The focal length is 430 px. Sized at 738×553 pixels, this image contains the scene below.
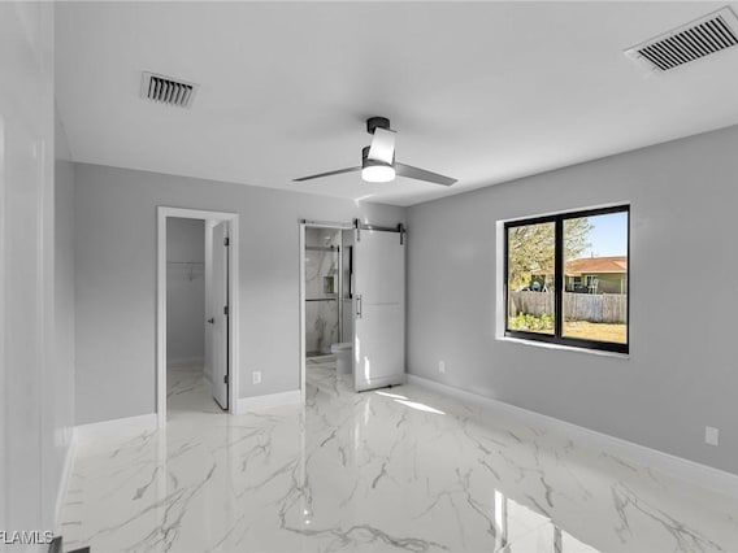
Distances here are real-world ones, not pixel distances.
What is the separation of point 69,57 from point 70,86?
354mm

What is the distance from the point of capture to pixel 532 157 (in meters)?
3.53

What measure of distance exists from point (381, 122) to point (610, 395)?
2845 millimetres

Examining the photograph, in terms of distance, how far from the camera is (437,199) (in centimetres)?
526

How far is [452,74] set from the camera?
7.12 ft

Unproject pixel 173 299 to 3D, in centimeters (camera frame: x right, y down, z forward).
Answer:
(-302, 35, 671)

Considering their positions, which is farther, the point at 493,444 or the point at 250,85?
the point at 493,444

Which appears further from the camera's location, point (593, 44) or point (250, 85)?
point (250, 85)

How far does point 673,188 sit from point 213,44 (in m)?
3.19

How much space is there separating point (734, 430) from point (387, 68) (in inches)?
125

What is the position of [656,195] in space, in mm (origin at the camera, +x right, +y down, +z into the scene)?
(2183, -615, 3194)

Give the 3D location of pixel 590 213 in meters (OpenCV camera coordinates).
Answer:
(1.98, -0.56, 3.78)

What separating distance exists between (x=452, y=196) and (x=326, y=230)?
300 centimetres

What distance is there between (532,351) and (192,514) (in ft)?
10.3

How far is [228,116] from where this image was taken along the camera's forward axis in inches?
108

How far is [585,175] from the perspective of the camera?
3.68 metres

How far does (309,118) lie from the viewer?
2.75 metres

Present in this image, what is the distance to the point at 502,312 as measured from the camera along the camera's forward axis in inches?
180

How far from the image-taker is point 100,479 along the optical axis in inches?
120

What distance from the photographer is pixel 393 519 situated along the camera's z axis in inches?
99.5

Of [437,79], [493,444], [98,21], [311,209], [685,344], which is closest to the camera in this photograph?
[98,21]

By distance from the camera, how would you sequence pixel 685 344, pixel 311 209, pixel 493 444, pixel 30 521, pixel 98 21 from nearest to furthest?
1. pixel 30 521
2. pixel 98 21
3. pixel 685 344
4. pixel 493 444
5. pixel 311 209

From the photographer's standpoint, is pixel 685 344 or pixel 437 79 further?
pixel 685 344
